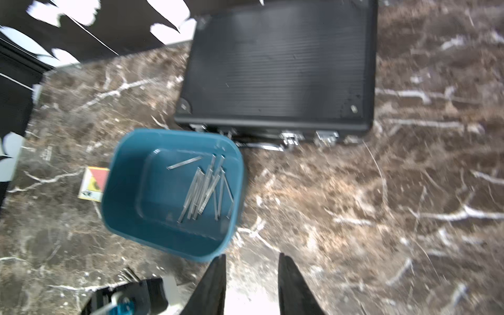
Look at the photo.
what's the forward distance to the black ribbed latched case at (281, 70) from the fingertips along the gripper's pointing direction
I need it in cm.
About 22.6 centimeters.

Can you see if the black ribbed latched case is left of the fingertips?
No.

In image space from the wrist cam, does the gripper go up or down toward the black ribbed latched case?
Up.

